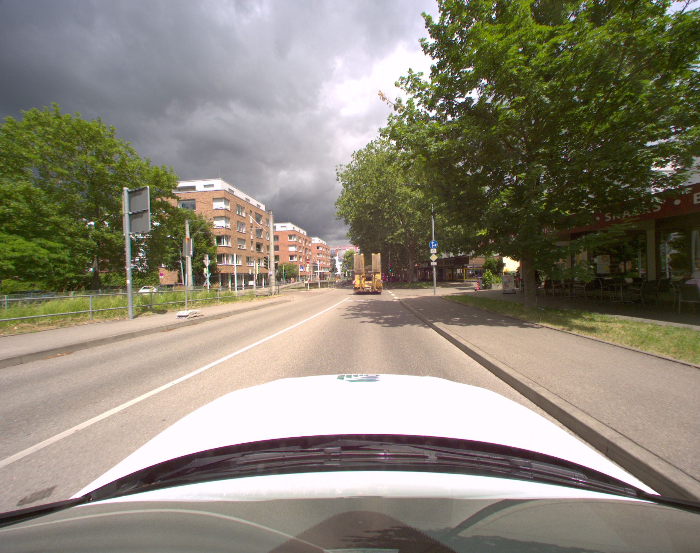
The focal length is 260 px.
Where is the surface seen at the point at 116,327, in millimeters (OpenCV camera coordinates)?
(-6811, 1496, 7493)

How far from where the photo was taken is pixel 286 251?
237 ft

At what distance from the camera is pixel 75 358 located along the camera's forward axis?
17.0 ft

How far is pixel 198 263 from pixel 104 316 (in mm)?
25897

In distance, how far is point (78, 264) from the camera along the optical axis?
17.9 m

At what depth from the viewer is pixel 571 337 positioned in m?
5.42

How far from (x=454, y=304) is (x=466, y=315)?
11.4ft

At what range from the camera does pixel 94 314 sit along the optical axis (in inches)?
375

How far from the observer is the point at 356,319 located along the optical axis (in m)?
9.43

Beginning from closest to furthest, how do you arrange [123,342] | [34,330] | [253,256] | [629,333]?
[629,333] → [123,342] → [34,330] → [253,256]

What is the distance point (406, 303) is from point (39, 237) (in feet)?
73.7

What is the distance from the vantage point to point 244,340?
6.55 m

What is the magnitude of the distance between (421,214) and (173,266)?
3495cm

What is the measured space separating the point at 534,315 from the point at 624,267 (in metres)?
12.6

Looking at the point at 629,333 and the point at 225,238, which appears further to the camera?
the point at 225,238

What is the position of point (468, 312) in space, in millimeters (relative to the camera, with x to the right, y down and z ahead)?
(4096, 1335, 9442)

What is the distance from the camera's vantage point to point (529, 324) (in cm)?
685

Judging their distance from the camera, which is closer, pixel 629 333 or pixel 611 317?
pixel 629 333

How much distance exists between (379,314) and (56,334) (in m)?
9.46

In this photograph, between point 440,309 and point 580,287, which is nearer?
point 440,309

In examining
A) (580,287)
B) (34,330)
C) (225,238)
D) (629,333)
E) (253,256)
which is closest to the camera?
(629,333)

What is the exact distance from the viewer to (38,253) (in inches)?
612

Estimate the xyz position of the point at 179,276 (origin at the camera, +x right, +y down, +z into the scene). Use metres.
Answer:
(-27.03, 0.22, 40.46)
